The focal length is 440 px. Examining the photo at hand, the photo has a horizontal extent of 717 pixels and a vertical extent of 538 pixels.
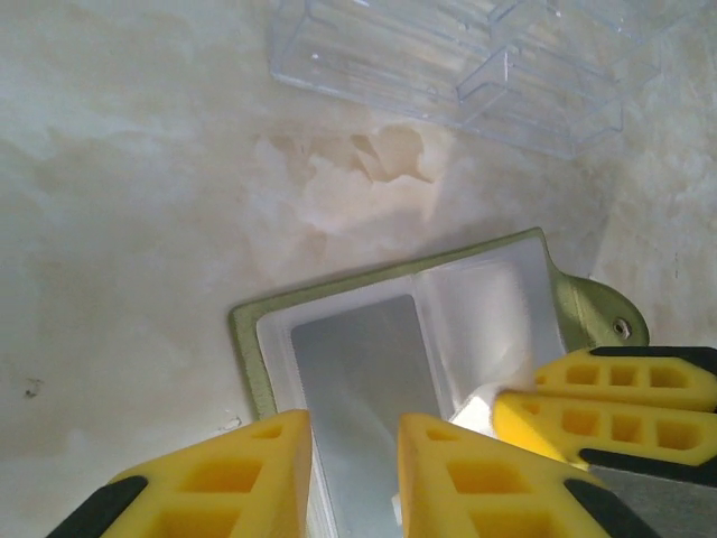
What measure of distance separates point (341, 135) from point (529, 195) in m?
0.121

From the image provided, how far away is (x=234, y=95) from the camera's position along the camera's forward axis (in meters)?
0.159

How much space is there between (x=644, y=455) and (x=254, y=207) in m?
0.139

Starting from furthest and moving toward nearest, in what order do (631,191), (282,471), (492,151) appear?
(631,191) → (492,151) → (282,471)

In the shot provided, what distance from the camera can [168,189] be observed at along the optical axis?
5.63 inches

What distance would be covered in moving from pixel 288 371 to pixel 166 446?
0.148ft

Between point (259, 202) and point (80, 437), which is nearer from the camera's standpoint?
point (80, 437)

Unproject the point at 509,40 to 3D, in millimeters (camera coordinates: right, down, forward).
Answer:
(91, -133, 250)

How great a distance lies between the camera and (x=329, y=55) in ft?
0.599

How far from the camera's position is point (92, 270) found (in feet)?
0.423

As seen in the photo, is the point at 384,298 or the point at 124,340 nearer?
the point at 124,340

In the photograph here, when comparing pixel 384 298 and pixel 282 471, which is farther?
pixel 384 298

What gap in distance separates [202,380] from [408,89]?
15.5 centimetres

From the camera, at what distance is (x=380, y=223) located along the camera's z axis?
18.7cm

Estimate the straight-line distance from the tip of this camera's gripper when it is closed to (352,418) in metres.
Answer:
0.077

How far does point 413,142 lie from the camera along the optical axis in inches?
7.96

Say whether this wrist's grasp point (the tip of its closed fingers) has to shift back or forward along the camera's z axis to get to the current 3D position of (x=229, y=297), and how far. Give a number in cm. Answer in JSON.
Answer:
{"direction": "forward", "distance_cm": 5.6}

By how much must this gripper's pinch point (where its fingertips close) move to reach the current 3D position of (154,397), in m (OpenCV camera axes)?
(-0.061, 0.004, 0.040)

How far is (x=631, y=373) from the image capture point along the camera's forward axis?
0.472 feet

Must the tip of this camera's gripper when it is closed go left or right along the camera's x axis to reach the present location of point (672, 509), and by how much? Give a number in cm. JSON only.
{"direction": "right", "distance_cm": 7.9}

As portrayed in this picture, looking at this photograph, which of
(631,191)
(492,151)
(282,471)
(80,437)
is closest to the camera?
(282,471)

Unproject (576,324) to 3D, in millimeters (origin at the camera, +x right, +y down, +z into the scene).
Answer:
(120, 27, 233)

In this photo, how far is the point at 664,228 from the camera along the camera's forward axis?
0.327 meters

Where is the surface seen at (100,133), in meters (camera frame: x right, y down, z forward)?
(-0.077, -0.043, 0.134)

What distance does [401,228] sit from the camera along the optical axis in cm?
19.3

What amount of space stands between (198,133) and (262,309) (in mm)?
64

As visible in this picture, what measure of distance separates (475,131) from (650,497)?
17.4cm
